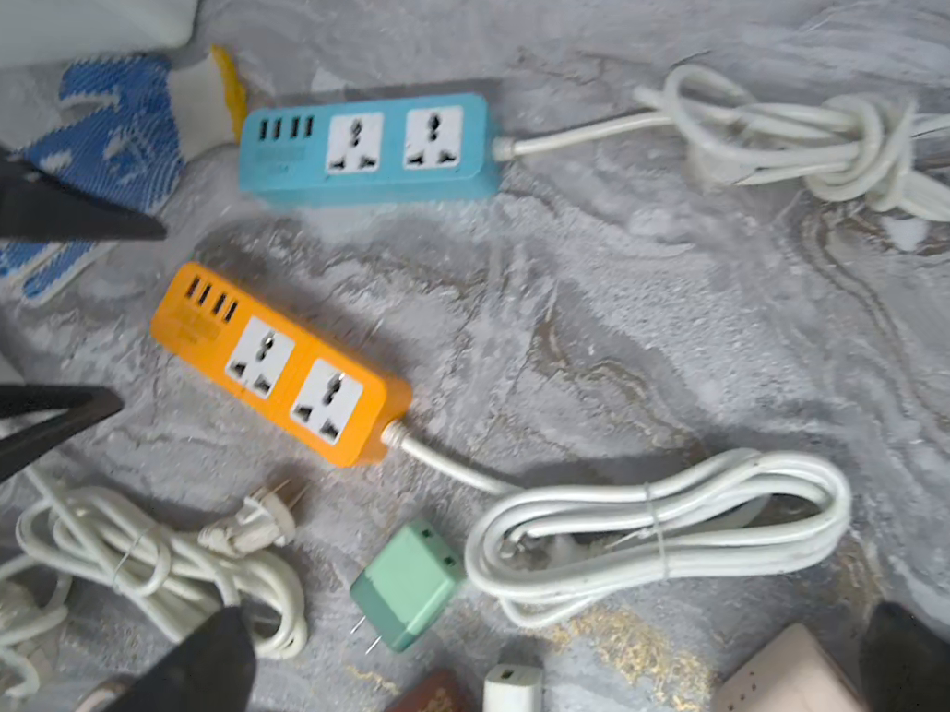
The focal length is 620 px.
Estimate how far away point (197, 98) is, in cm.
42.5
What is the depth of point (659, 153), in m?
0.358
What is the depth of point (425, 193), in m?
0.368
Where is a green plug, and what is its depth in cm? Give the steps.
Position in the image: (406, 587)
Edge pixels: (376, 556), (440, 614)
Apparent size = sqrt((440 - 376)**2 + (614 - 556)**2) = 86 px
Actual size ~ 4.4 cm
Depth = focal length * actual size / apparent size = 620 * 4.4 / 86 = 31.7 cm
